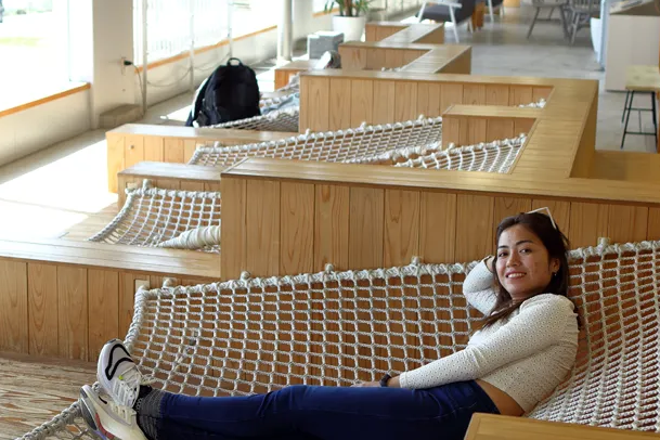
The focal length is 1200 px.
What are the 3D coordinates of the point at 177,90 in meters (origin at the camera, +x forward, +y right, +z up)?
(9.59, -1.23, 1.04)

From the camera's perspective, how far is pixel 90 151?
7.26 meters

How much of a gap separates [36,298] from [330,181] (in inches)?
41.4

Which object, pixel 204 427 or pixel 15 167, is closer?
pixel 204 427

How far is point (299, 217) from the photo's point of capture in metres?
3.47

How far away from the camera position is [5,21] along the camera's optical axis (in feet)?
23.2

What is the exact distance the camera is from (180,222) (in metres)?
4.53

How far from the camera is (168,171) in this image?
492cm

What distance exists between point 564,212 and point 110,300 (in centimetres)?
141

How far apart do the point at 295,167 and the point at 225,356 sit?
629mm

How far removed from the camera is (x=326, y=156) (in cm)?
515

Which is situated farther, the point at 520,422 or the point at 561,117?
the point at 561,117

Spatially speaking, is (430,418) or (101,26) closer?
(430,418)

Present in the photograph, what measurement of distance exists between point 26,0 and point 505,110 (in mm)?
3686

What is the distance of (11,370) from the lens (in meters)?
3.64

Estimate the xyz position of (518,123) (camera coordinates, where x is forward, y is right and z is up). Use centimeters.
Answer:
(472, 73, 38)

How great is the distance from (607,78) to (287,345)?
6984 mm

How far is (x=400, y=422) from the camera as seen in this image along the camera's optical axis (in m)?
2.67

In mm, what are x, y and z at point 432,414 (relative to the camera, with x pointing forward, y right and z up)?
(2668, 225, -427)

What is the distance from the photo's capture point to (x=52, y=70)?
7777mm

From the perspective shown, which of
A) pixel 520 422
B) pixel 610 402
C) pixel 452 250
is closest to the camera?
pixel 520 422

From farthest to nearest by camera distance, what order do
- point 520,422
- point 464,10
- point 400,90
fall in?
point 464,10 → point 400,90 → point 520,422

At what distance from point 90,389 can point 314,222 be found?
852 millimetres
